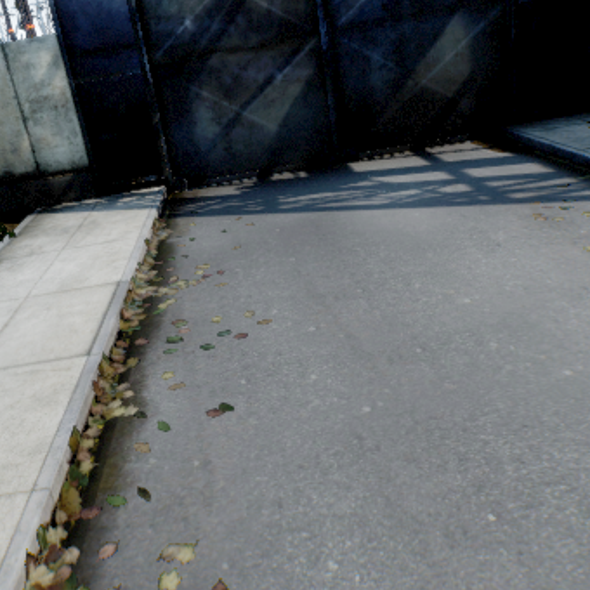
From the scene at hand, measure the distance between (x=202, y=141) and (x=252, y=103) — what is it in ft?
4.59

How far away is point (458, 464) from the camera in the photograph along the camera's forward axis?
171 inches

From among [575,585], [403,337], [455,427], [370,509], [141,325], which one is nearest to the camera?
[575,585]

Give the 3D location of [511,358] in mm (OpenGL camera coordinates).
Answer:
(1887, -516, -5368)

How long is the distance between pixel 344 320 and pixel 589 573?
3.21 m

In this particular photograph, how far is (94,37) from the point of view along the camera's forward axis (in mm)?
10560

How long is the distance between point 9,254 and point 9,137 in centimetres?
359

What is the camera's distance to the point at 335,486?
13.9ft

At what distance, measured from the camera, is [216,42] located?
36.2 feet

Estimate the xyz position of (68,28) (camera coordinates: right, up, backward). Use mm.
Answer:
(-4704, 5526, -10410)

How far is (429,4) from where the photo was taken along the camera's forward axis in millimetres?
11298

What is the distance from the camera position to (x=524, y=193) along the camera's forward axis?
9.15 meters

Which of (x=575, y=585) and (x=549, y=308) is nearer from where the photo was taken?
(x=575, y=585)

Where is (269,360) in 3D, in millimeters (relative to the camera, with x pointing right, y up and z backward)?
(-286, -621, -5763)

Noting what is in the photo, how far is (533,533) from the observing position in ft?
12.5

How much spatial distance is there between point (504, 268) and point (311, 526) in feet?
13.9

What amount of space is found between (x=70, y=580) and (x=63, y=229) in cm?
767

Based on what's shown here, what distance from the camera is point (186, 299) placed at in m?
7.24

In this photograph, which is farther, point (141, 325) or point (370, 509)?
point (141, 325)

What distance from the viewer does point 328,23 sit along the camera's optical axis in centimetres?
1117

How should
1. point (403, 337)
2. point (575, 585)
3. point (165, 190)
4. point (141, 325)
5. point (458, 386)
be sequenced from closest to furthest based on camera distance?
1. point (575, 585)
2. point (458, 386)
3. point (403, 337)
4. point (141, 325)
5. point (165, 190)

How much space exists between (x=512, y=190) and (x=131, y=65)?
7789mm

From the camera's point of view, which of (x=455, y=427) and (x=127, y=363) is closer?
(x=455, y=427)
